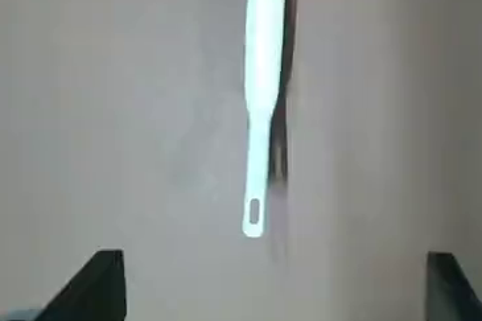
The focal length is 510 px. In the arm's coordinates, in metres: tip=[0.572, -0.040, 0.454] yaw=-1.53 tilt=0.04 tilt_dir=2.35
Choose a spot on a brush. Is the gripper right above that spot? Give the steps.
Brush: pixel (263, 89)
Going straight down, the gripper lands at: (317, 77)
Error right in the image ~ -0.059 m
Error up in the image ~ -0.008 m
Image right, in the arm's axes = (cos(yaw), sin(yaw)) = (cos(-1.53), sin(-1.53)) = (0.041, -0.999)
Image up, in the arm's axes = (-sin(yaw), cos(yaw)) = (0.999, 0.041)
Move = error right * image right + error up * image up = -0.059 * (0.041, -0.999) + (-0.008) * (0.999, 0.041) = (-0.010, 0.059) m
Goal = tip + move = (0.572, -0.040) + (-0.010, 0.059) = (0.562, 0.019) m
Length of the move = sqrt((-0.010)**2 + 0.059**2) = 0.060 m
Lined up (within 0.02 m)? 0.060 >= 0.02, so no
